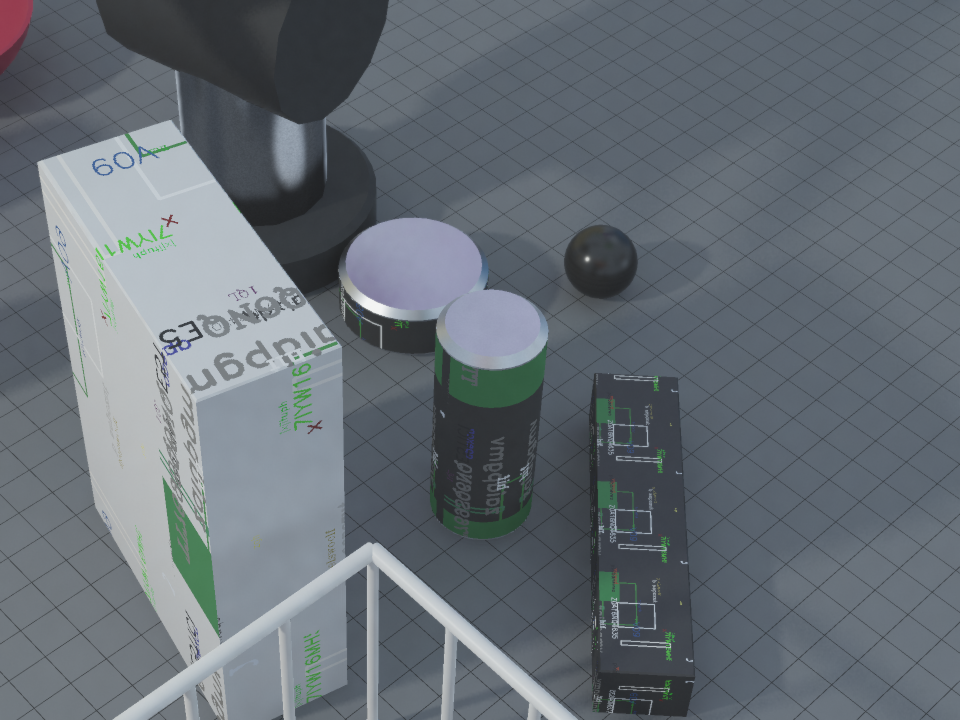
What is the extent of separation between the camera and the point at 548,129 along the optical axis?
1.174 meters

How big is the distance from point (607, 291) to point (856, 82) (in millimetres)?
293

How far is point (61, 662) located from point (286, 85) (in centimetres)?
31.1

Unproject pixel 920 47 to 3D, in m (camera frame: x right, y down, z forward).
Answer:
(0.303, -0.215, 1.255)

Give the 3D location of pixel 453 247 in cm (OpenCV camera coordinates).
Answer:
(-1.5, -6.4, 104.0)

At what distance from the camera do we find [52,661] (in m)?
0.874

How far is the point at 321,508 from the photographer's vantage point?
2.520ft

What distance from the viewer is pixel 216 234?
2.453ft

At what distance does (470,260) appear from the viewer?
40.66 inches

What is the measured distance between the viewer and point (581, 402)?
39.67 inches

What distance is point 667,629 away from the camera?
0.860 meters

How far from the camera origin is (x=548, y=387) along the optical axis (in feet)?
3.328

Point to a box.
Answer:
(203,410)

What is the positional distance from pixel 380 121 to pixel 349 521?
331 mm

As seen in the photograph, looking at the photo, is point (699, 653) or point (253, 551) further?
point (699, 653)

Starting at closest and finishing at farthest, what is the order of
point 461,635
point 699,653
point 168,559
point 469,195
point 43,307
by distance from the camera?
point 461,635 < point 168,559 < point 699,653 < point 43,307 < point 469,195

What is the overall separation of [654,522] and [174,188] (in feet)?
0.978

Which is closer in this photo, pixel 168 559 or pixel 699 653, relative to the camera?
pixel 168 559
